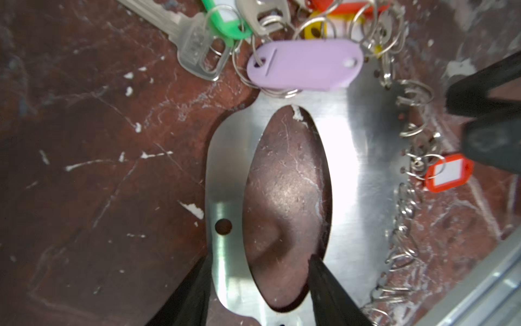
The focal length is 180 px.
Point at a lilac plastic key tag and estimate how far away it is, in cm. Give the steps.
Pixel: (313, 65)
Endpoints: (246, 67), (363, 63)
Apparent span = √((363 - 246)² + (67 - 63)²) = 117 px
True span ≈ 4.9 cm
Distance from the camera = focal length × true span / apparent span = 180 × 4.9 / 117 = 7.5 cm
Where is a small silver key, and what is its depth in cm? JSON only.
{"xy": [192, 37], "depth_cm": 8.1}
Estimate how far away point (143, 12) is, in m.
0.076
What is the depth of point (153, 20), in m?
0.077
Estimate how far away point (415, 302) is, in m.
0.142
